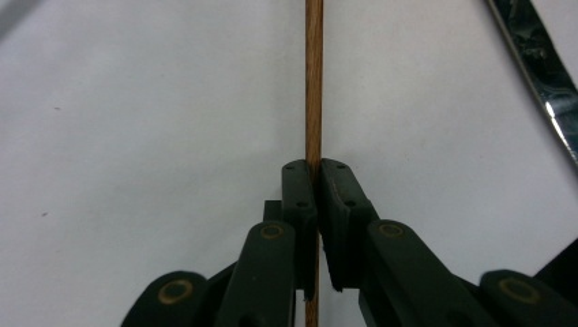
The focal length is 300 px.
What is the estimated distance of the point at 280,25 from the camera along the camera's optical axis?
11.4 centimetres

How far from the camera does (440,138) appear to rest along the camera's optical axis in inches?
4.75

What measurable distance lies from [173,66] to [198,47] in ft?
0.039

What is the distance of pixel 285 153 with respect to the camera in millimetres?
118

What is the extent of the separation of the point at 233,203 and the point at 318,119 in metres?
0.047

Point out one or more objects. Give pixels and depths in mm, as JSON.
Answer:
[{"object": "stick", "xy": [314, 75], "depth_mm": 100}]

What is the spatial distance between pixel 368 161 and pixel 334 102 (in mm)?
27

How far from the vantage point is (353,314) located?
12.4cm

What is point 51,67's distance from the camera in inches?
4.37

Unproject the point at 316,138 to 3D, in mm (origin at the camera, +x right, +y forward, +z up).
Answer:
(10, 108, 9)

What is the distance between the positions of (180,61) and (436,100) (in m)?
0.103

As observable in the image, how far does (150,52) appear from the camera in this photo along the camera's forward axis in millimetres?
112

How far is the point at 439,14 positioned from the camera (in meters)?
0.117

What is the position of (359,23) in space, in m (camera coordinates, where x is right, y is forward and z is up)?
(0.027, 0.115, 0.055)

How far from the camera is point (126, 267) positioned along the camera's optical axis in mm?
118
